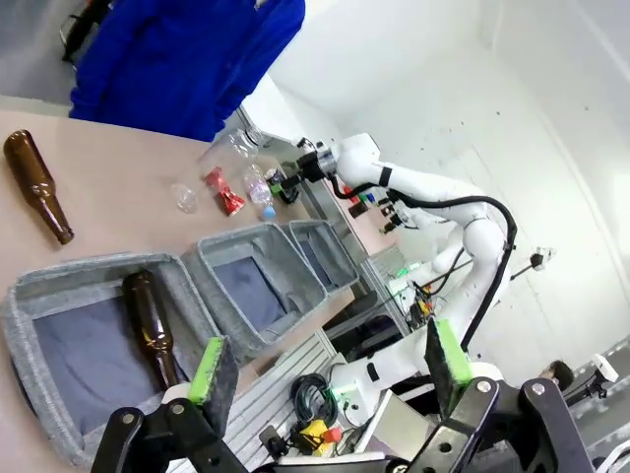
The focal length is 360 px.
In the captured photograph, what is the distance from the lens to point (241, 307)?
27.82 inches

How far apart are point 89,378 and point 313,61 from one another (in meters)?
2.462

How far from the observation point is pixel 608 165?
2.058 metres

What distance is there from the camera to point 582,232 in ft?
9.149

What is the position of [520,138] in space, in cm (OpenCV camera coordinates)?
(193.8, -97.6, 288.4)

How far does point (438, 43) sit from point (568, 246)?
228.7 centimetres

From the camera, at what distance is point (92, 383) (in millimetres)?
369

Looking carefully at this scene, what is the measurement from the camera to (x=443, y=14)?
2.234m

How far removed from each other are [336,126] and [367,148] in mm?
2490

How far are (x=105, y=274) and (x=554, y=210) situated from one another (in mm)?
3571

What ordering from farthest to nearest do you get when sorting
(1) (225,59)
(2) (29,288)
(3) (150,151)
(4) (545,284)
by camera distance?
1. (4) (545,284)
2. (1) (225,59)
3. (3) (150,151)
4. (2) (29,288)

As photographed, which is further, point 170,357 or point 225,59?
point 225,59

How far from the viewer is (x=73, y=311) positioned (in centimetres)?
39.7

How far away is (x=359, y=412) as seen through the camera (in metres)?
1.003

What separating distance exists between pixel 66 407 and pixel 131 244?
303 mm

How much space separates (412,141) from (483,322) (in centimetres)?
197.7

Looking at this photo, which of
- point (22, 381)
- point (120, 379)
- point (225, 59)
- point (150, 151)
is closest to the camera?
point (22, 381)

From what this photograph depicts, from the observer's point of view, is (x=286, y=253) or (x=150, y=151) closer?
(x=150, y=151)

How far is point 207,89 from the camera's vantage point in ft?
2.685

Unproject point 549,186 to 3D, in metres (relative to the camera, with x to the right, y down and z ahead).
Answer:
(2.235, -0.525, 2.854)

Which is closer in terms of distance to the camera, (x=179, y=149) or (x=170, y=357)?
(x=170, y=357)

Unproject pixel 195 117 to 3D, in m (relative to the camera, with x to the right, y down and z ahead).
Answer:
(-0.320, -0.331, 0.877)

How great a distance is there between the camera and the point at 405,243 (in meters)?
3.528
